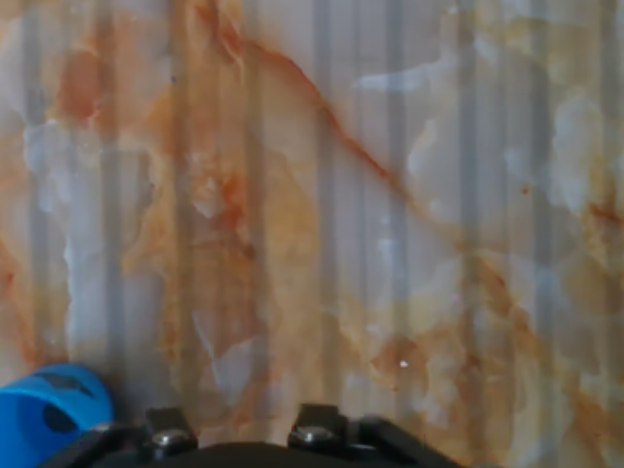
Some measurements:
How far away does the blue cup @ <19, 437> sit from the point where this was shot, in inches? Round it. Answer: 15
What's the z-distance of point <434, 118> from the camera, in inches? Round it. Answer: 17
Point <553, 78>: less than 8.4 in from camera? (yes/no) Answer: No.
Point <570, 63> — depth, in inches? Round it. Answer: 17
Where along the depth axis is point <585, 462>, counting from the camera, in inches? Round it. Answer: 17
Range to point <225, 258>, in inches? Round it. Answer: 16
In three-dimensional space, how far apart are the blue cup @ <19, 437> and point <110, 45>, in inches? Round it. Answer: 8
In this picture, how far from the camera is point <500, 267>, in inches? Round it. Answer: 17
